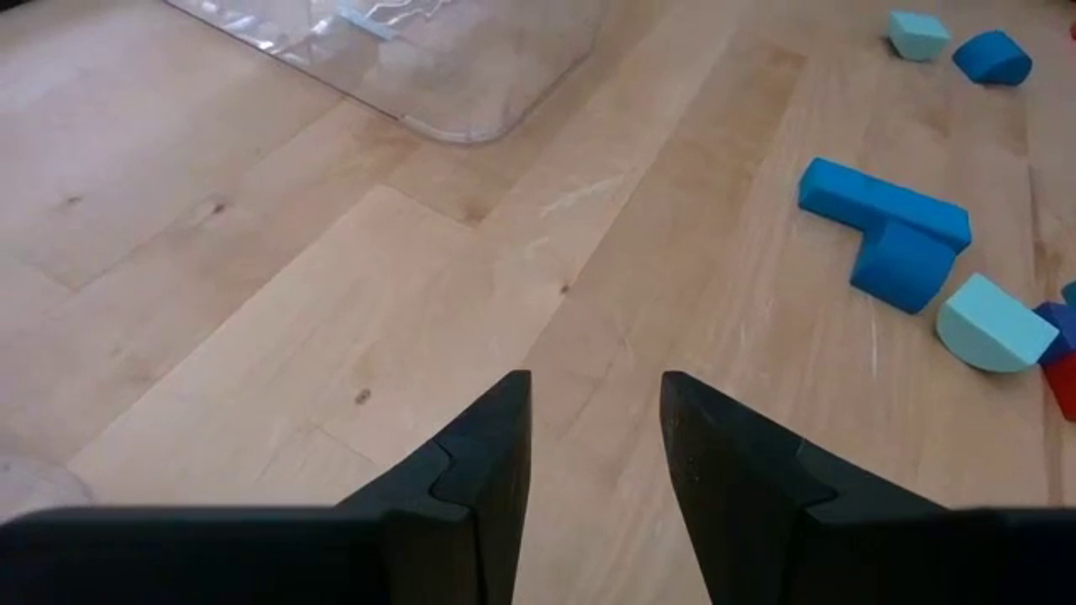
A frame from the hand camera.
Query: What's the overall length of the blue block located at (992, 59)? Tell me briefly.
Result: Around 0.043 m, longest side.
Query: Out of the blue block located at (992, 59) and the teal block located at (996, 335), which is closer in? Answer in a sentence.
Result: That's the teal block.
